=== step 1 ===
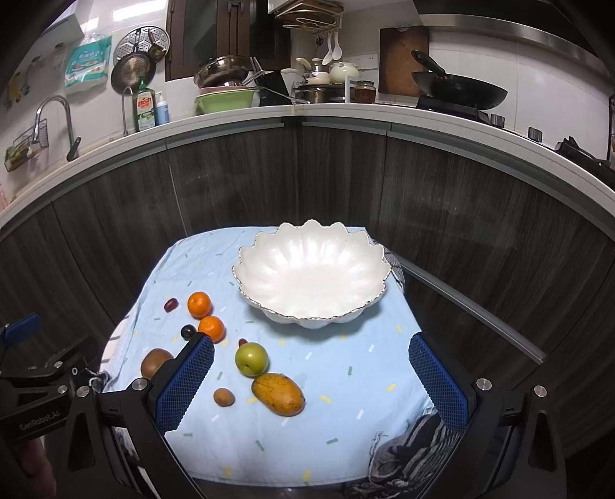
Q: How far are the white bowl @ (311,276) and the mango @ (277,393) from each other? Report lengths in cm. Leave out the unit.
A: 26.6
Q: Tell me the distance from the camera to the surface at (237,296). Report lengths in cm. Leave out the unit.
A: 44.8
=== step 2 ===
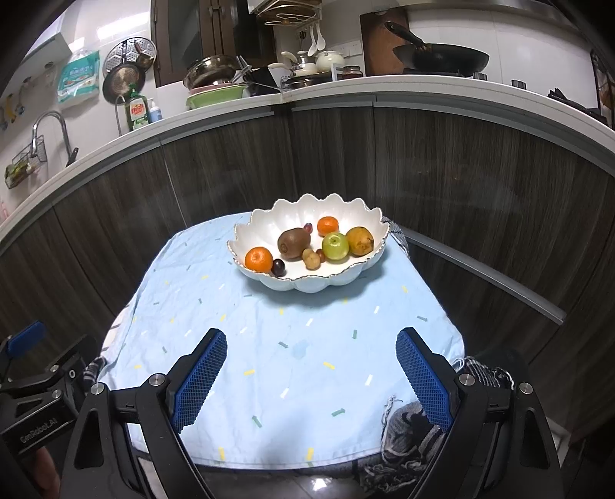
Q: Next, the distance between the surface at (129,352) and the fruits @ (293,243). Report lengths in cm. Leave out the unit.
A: 35.5
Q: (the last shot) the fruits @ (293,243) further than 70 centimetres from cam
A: No.
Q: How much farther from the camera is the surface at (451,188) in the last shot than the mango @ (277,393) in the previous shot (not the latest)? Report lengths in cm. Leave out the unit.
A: 16.9
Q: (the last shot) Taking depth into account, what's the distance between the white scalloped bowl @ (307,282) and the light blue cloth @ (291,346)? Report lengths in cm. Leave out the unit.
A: 8.7
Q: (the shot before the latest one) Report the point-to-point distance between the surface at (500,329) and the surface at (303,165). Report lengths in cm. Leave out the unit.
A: 80.4
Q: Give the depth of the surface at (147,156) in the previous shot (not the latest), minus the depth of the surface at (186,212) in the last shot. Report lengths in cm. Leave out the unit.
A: -18.4
